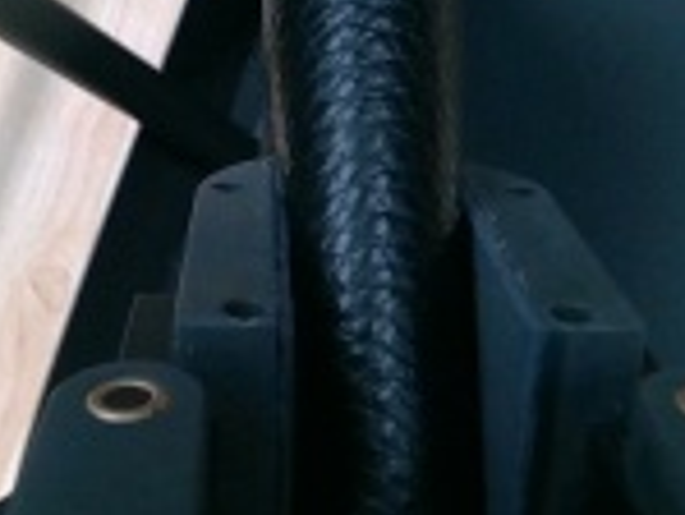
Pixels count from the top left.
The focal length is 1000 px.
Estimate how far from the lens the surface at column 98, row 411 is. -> 7.2 cm from the camera.
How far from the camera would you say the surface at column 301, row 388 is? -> The depth is 9.3 cm.
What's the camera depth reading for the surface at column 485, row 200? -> About 10.5 cm.
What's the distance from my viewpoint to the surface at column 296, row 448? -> About 9.2 cm from the camera.
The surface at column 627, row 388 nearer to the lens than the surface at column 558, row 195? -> yes
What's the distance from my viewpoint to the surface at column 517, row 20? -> Approximately 22.6 cm.
